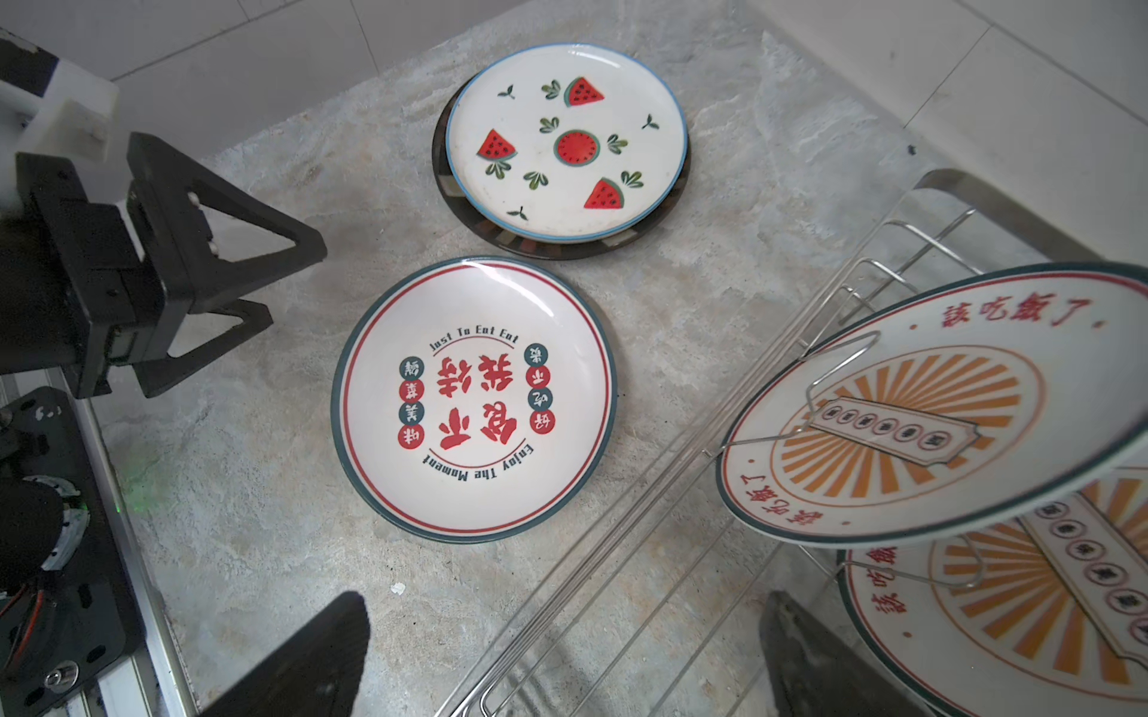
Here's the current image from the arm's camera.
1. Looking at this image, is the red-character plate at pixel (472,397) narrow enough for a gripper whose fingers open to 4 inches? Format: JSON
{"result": false}
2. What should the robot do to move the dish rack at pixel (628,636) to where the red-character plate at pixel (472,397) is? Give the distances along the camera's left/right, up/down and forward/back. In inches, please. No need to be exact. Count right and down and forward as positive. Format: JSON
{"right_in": -4, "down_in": -5, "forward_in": 2}
